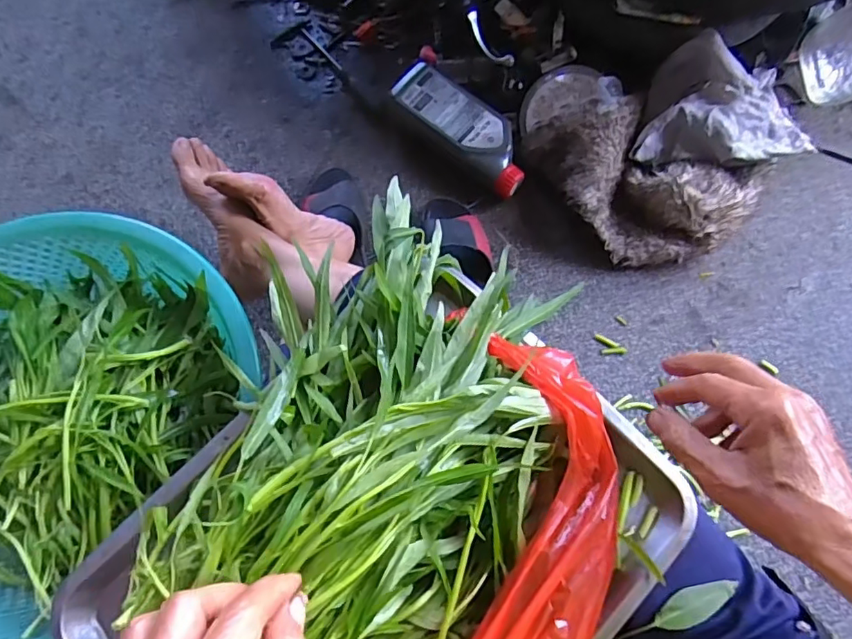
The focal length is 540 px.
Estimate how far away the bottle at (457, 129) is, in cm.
80.6
